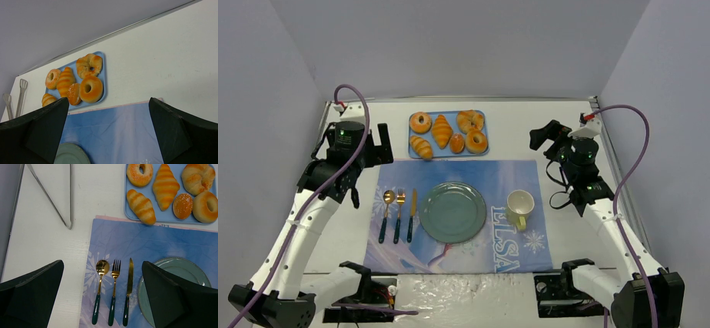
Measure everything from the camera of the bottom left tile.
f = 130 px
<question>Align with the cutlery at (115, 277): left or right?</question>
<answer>right</answer>
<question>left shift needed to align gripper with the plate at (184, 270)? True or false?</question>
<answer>false</answer>
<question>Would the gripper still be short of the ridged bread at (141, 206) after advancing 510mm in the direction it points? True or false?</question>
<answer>false</answer>
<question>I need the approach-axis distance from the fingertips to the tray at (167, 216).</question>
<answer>27.3cm</answer>
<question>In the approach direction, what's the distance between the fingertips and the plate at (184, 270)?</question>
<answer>12.2cm</answer>
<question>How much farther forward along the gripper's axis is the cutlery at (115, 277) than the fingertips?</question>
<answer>10.5cm</answer>
